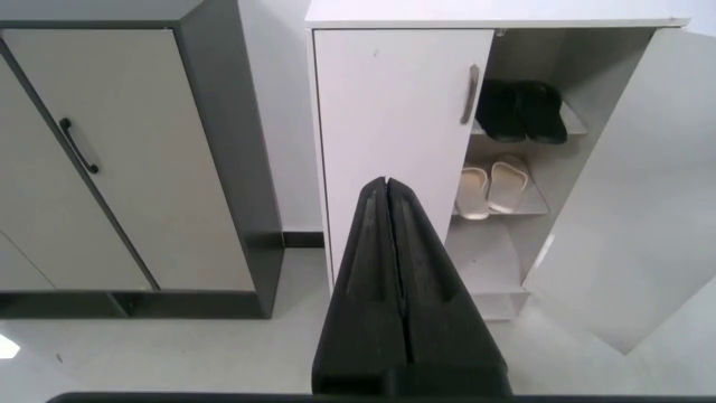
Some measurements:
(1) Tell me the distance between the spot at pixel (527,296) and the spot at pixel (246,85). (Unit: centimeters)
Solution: Approximately 81.3 centimeters
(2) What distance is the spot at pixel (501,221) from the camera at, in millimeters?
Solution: Approximately 1044 millimeters
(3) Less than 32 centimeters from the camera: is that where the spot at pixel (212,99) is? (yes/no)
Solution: No
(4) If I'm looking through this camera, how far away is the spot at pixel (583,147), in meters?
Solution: Approximately 0.653 meters
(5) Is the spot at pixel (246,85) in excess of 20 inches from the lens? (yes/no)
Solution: Yes
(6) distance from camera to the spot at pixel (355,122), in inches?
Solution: Approximately 22.7 inches
